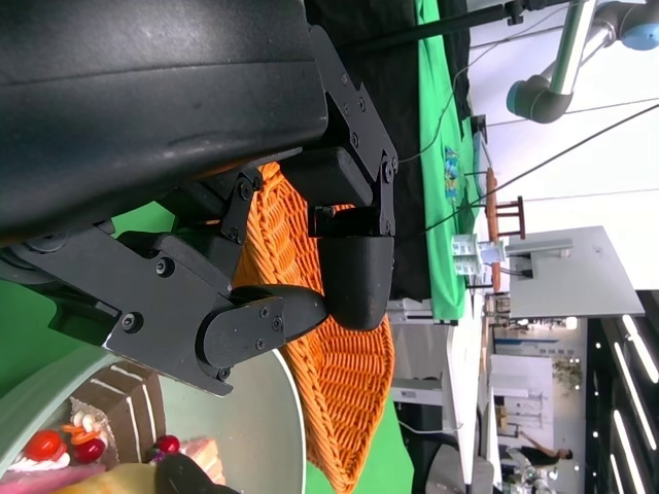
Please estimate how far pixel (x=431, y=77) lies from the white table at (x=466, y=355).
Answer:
About 92.9 cm.
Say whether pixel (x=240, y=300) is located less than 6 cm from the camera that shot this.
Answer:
Nope.
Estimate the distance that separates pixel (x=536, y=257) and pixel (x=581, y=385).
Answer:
About 466.7 cm.
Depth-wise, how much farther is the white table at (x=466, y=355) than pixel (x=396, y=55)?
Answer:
About 59.3 cm.
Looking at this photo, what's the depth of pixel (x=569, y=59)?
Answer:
About 117.2 cm.
